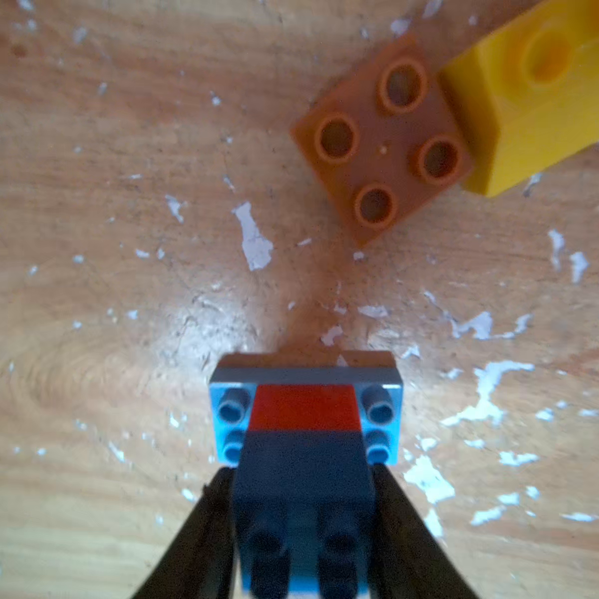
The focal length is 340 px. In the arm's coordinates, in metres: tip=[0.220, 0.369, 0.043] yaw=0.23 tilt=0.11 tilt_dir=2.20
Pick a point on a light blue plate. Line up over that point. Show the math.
Light blue plate: at (230, 414)
Where the gripper would land: (303, 483)
Offset right in the image ≈ -0.024 m
Offset up in the image ≈ 0.008 m
Image right, in the arm's axes = (cos(yaw), sin(yaw)) = (cos(0.23), sin(0.23)) = (0.974, 0.228)
Image up, in the arm's axes = (-sin(yaw), cos(yaw)) = (-0.228, 0.974)
Move = offset right × image right + offset up × image up = -0.024 × (0.974, 0.228) + 0.008 × (-0.228, 0.974) = (-0.025, 0.002) m
Goal = tip + move = (0.220, 0.369) + (-0.025, 0.002) = (0.195, 0.371) m
Length of the move = √((-0.025)² + 0.002²) = 0.025 m
Lined up before moving (within 0.02 m)? 0.025 ≥ 0.02, so no
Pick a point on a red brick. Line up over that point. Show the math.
Red brick: at (304, 409)
Where the gripper would land: (303, 483)
Offset right in the image ≈ 0.000 m
Offset up in the image ≈ 0.016 m
Image right, in the arm's axes = (cos(yaw), sin(yaw)) = (cos(0.23), sin(0.23)) = (0.974, 0.228)
Image up, in the arm's axes = (-sin(yaw), cos(yaw)) = (-0.228, 0.974)
Move = offset right × image right + offset up × image up = 0.000 × (0.974, 0.228) + 0.016 × (-0.228, 0.974) = (-0.004, 0.016) m
Goal = tip + move = (0.220, 0.369) + (-0.004, 0.016) = (0.216, 0.385) m
Length of the move = √((-0.004)² + 0.016²) = 0.016 m
Lined up before moving (within 0.02 m)? 0.016 < 0.02, so yes
